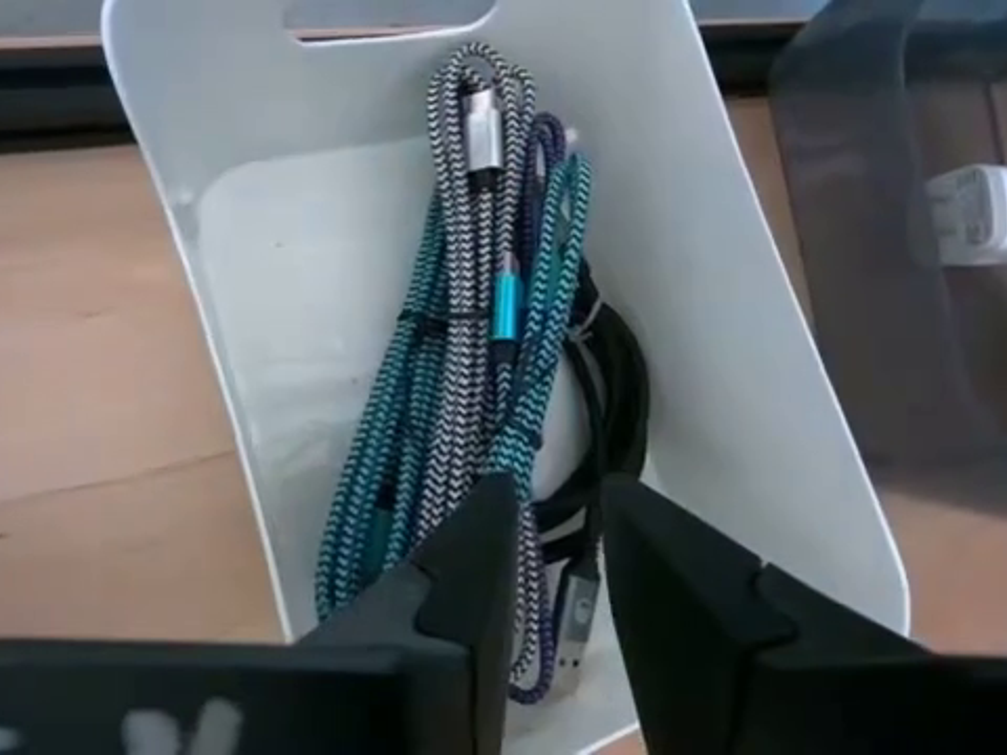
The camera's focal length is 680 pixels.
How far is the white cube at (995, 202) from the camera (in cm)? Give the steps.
True size ≈ 3.5 cm
Opposite edges: (991, 164), (1002, 262)
Apparent size = sqrt((1002 - 991)^2 + (262 - 164)^2) = 99 px
Depth = focal length * true size / apparent size = 680 * 3.5 / 99 = 24.0 cm
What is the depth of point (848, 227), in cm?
23.8
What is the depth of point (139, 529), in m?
0.177
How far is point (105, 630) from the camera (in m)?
0.171
